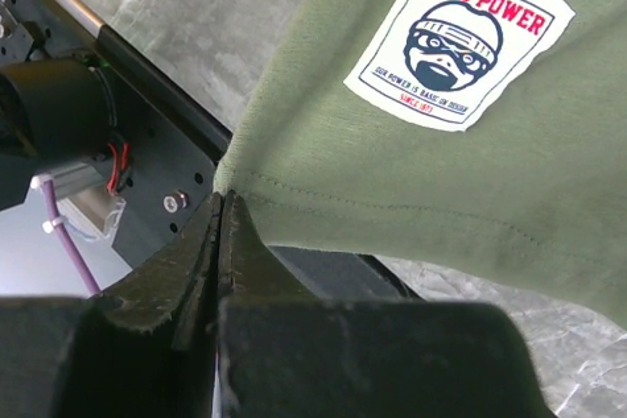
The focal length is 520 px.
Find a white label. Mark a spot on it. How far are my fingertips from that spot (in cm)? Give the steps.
Where the fingertips would meet: pixel (224, 208), depth ≈ 14.9 cm
White label: pixel (467, 27), depth ≈ 17.1 cm
Ahead = object depth - fingertip depth = 17.1 - 14.9 = 2.2 cm
Right of the fingertips ≈ 8.0 cm
Down from the fingertips ≈ -5.7 cm
Distance = sqrt(ahead^2 + right^2 + down^2) = sqrt(2.2^2 + 8.0^2 + (-5.7)^2) = 10.1 cm
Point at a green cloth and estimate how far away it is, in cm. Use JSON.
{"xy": [536, 199], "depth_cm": 18.0}
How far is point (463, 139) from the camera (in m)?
0.184
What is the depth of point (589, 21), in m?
0.156
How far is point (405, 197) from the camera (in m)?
0.199
